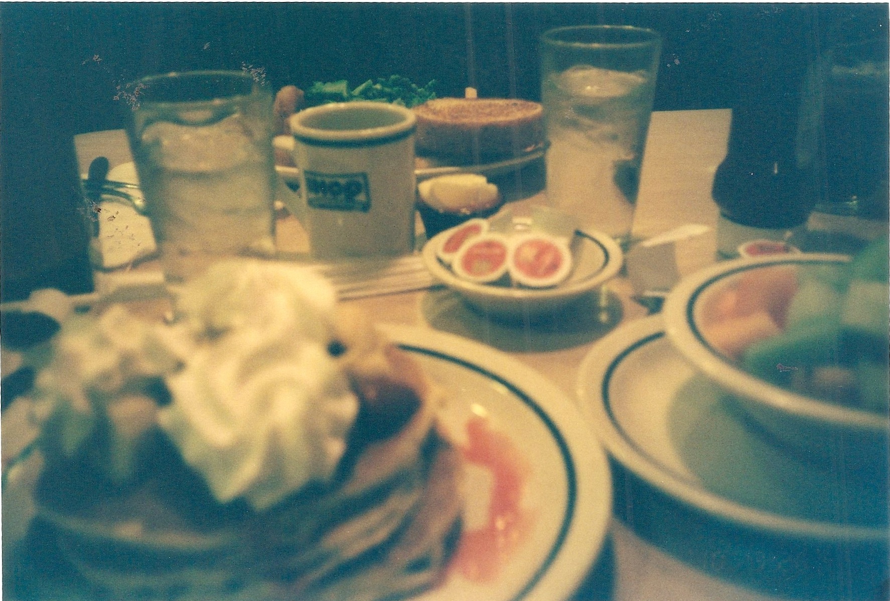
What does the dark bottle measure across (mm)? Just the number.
58
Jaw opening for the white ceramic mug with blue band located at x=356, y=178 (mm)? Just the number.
94
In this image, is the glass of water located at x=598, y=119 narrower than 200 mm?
yes
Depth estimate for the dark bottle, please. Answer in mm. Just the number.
558
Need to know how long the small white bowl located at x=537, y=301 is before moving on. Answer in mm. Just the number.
104
